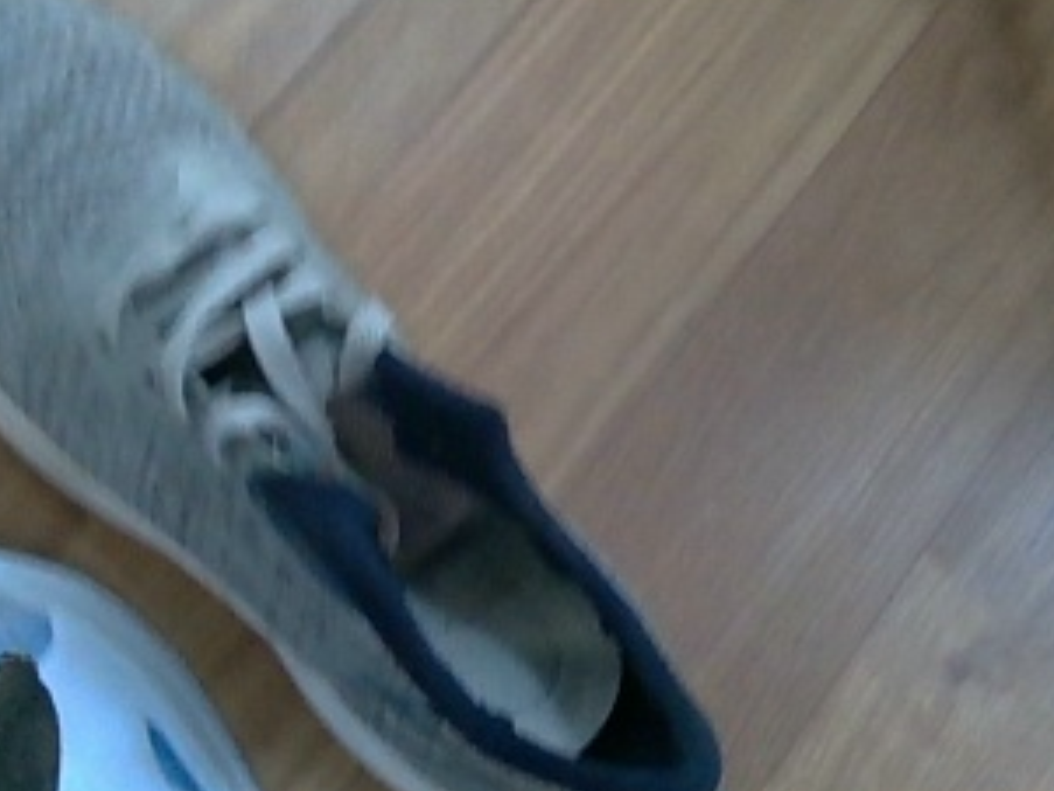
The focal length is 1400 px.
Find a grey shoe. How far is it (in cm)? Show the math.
Location: (124, 281)
Edges: (173, 555), (399, 351)
Size in pixels = sqrt((399 - 173)^2 + (555 - 351)^2) = 304 px
Physical size ≈ 7.6 cm
Distance = focal length * physical size / size in pixels = 1400 * 7.6 / 304 = 35.0 cm
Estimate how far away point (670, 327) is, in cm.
41.5
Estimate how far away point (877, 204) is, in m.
0.435
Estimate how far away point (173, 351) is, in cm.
32.8
